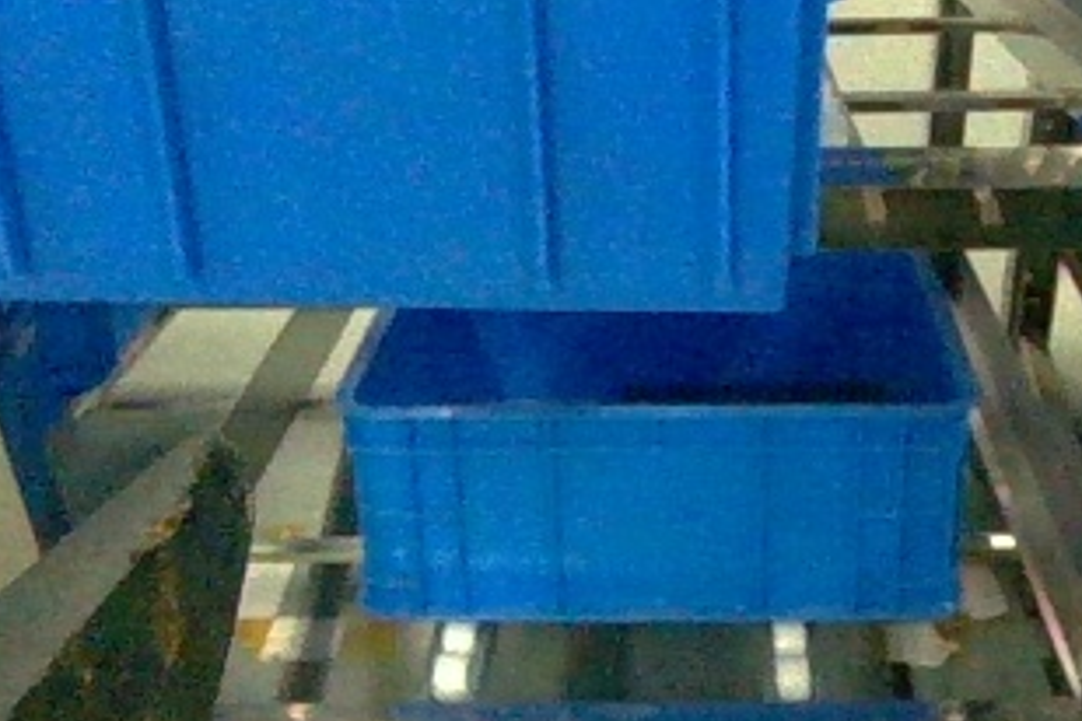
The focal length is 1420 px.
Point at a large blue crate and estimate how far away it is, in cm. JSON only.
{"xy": [586, 470], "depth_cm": 93.2}
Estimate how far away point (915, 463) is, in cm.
93.5
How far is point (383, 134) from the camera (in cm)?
50.1
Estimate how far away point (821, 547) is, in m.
0.959
